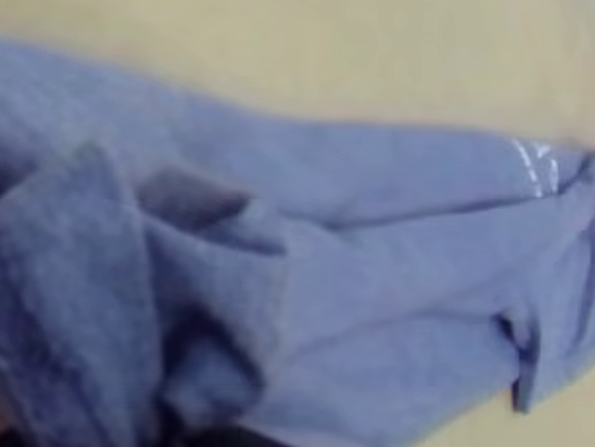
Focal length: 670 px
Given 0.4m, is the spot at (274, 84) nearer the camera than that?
yes

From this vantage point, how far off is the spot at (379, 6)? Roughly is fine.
0.35m, roughly.

